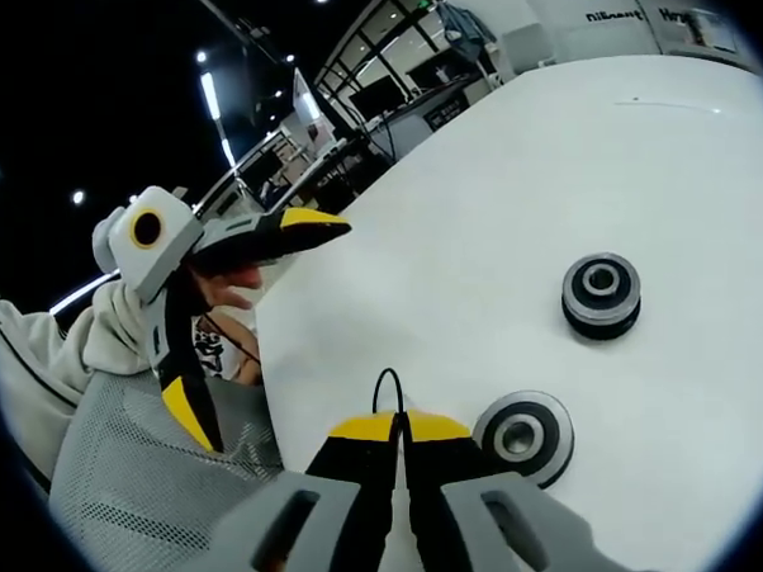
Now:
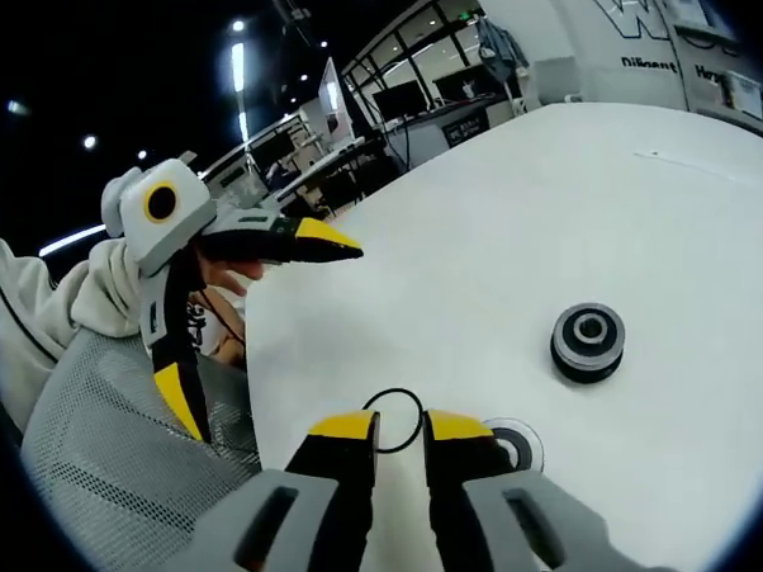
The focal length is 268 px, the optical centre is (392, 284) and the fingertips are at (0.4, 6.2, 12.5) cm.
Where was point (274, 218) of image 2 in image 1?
[258, 217]
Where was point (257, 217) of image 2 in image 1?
[243, 221]
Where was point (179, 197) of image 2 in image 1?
[163, 220]
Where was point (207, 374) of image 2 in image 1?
[224, 393]
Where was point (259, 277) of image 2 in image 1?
[258, 283]
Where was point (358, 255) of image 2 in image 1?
[346, 230]
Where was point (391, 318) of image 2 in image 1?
[396, 306]
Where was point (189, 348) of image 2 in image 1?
[194, 362]
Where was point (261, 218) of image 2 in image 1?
[247, 221]
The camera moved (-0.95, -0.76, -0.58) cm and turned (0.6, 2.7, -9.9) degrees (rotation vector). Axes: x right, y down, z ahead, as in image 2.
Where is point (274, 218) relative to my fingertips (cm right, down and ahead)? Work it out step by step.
In image 1: (258, 217)
Lens distortion: too large to triangulate
Estimated depth ~ 18.1 cm
Right of the camera ~ -8.8 cm
Down from the camera ~ -4.9 cm
Offset = (right, down, depth) - fingertips = (-8.8, -4.9, 18.1) - (0.4, 6.2, 12.5) = (-9.2, -11.1, 5.6) cm
Between the fingers? no
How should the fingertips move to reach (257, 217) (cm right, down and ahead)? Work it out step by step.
In image 1: (243, 221)
Lens distortion: too large to triangulate
Estimated depth ~ 18.1 cm
Right of the camera ~ -10.3 cm
Down from the camera ~ -5.1 cm
Offset = (right, down, depth) - fingertips = (-10.3, -5.1, 18.1) - (0.4, 6.2, 12.5) = (-10.7, -11.3, 5.6) cm
Between the fingers? no
